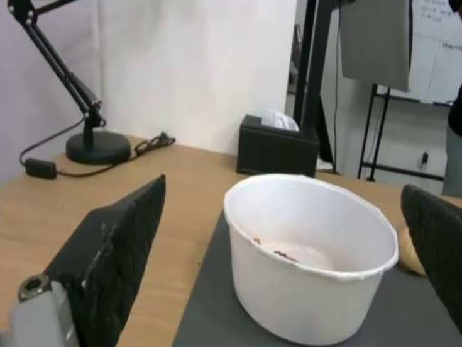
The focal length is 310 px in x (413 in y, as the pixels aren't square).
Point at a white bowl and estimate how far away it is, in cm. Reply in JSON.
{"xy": [312, 298], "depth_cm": 31.5}
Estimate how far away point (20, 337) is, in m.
0.066
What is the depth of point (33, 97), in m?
0.830
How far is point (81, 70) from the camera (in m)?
0.810
